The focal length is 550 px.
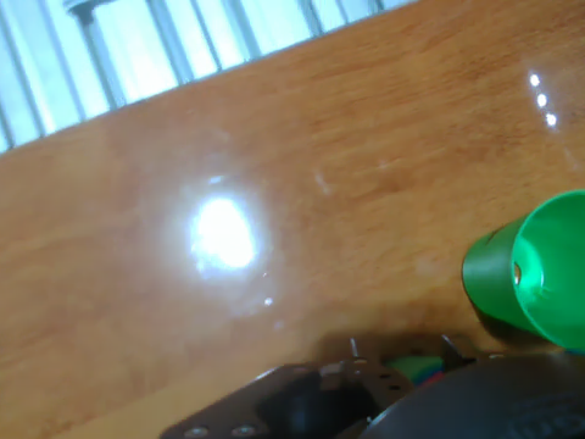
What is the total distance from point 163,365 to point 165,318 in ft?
0.089

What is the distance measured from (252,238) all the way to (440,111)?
0.149m

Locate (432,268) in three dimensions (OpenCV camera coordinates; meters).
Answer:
(0.089, 0.032, 0.348)

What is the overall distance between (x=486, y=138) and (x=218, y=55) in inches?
7.25

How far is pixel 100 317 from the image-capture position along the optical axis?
1.099 ft

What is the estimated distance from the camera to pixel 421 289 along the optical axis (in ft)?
1.136

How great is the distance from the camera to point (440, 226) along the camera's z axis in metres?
0.352

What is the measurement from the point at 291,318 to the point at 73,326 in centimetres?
12.9

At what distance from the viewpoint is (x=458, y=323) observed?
1.131 feet

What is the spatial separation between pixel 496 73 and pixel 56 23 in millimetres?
288

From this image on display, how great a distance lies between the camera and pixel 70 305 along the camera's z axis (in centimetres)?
33.5

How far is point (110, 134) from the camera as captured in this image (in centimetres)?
34.9

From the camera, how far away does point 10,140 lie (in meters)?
0.348

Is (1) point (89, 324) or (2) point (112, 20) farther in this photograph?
(2) point (112, 20)

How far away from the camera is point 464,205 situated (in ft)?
1.163

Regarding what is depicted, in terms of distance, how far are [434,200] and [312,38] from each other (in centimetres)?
13.3

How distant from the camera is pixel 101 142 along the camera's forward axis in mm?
349

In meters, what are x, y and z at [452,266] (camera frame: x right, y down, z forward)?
(0.103, 0.030, 0.349)

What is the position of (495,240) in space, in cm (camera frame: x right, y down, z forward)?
(11.2, 1.2, 30.1)

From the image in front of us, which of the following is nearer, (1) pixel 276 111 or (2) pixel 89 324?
(2) pixel 89 324
